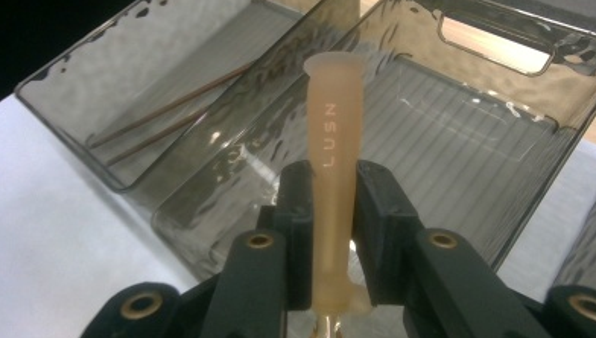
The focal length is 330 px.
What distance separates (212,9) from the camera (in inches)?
14.11

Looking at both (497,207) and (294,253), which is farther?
(497,207)

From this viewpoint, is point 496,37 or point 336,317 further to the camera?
point 496,37

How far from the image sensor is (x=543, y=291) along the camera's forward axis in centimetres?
20.4

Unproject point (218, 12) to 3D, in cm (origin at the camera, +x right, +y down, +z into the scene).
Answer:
(-8.9, -17.4, 36.6)

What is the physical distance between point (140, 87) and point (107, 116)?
4.3 centimetres

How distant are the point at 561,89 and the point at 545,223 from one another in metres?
0.10

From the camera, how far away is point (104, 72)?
0.30m

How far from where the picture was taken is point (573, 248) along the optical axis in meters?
0.21

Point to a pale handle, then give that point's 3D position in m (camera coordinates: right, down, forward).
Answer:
(330,165), at (0.008, -0.001, 0.082)

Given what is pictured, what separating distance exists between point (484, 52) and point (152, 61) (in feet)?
1.00

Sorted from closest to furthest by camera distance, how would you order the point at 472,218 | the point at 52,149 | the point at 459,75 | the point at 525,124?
the point at 472,218
the point at 525,124
the point at 459,75
the point at 52,149

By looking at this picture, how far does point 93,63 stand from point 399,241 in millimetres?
317

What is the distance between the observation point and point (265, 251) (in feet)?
0.21

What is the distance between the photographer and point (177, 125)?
1.011 ft

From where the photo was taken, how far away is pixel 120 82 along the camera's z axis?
0.32 meters

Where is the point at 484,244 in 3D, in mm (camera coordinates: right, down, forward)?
(126, 51, 221)

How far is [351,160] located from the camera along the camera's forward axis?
0.276 ft
